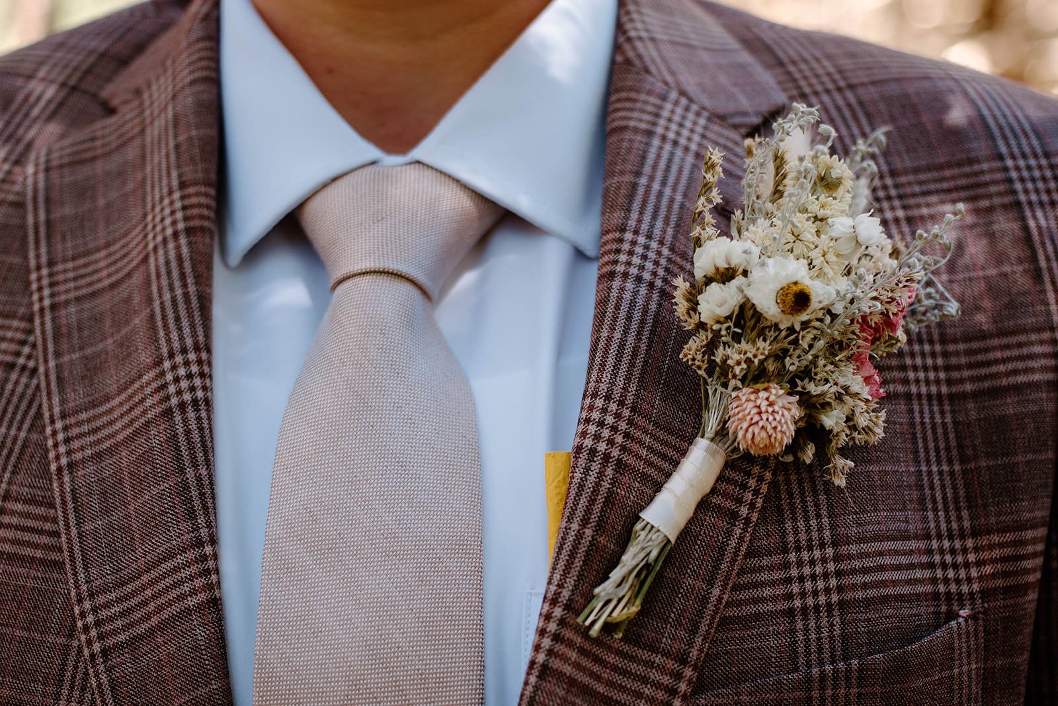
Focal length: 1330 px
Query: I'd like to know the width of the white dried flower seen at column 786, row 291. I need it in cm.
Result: 2.3cm
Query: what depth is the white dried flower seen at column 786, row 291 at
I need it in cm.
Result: 36.2cm
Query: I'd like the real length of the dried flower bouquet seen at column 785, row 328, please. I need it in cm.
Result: 16.0cm
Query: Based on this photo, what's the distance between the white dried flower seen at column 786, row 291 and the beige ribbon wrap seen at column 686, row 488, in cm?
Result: 6.5cm
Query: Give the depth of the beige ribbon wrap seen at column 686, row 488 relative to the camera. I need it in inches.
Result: 15.1in
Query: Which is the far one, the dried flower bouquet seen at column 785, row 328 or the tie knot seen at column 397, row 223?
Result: the tie knot
